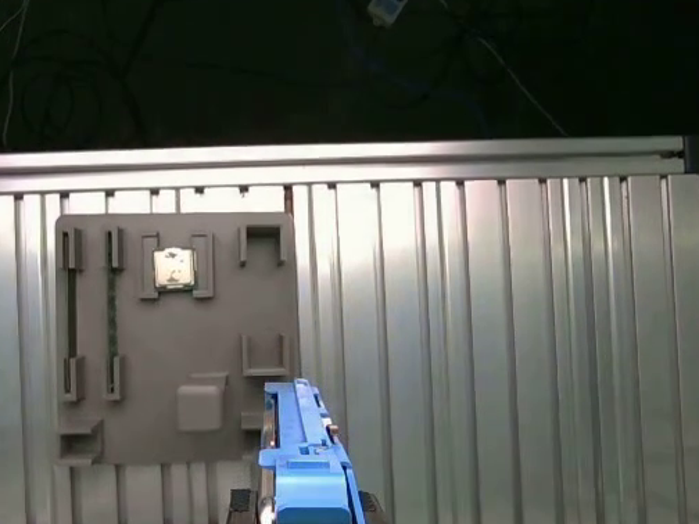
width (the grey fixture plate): 8 inches.
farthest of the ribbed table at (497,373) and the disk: The ribbed table.
